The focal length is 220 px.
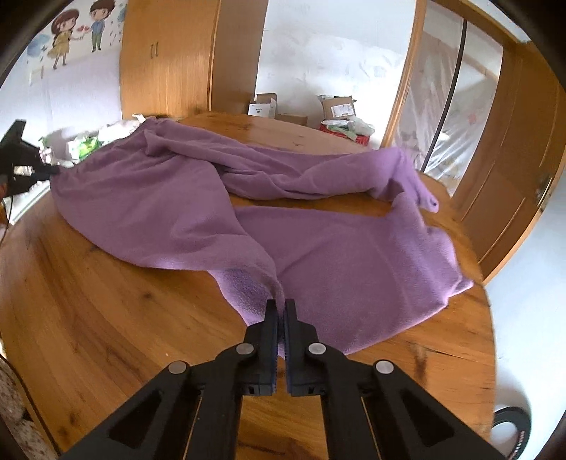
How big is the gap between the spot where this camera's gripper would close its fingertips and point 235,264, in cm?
4.3

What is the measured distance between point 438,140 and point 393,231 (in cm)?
177.6

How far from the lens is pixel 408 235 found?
0.214 metres

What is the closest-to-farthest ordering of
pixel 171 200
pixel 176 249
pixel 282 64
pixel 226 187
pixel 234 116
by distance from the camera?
pixel 176 249 < pixel 171 200 < pixel 226 187 < pixel 234 116 < pixel 282 64

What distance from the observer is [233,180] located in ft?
0.837

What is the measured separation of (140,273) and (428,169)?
2009 millimetres

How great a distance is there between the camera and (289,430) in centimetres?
9.7

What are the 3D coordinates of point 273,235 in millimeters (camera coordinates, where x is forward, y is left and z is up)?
(206, 6, 12)

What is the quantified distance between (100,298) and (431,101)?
1998 mm

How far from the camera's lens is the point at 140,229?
0.192m

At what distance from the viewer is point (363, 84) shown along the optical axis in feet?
3.389

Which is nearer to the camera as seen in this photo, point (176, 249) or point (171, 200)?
point (176, 249)

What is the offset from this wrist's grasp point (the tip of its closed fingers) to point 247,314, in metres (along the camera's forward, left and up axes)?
(0.010, 0.022, -0.006)

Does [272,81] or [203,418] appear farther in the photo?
[272,81]

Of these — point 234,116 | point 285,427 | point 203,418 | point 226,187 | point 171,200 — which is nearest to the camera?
point 203,418

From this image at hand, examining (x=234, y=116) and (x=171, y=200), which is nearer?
(x=171, y=200)

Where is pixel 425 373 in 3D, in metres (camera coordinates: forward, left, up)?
(0.124, -0.116, -0.098)

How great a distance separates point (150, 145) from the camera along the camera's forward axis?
0.959 feet

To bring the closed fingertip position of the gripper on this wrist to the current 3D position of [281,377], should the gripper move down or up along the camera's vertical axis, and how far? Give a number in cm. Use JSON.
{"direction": "down", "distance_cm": 4.4}

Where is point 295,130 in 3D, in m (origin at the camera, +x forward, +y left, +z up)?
(0.491, -0.040, 0.297)

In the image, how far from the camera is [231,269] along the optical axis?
0.474 ft

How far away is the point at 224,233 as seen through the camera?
18.3cm

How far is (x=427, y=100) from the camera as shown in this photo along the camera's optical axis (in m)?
1.089

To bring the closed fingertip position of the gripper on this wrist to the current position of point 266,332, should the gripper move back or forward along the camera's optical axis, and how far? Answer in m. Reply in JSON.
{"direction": "back", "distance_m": 0.039}

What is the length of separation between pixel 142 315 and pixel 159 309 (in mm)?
15

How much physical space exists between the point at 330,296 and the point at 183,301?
0.112 m

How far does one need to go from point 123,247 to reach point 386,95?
154.6 centimetres
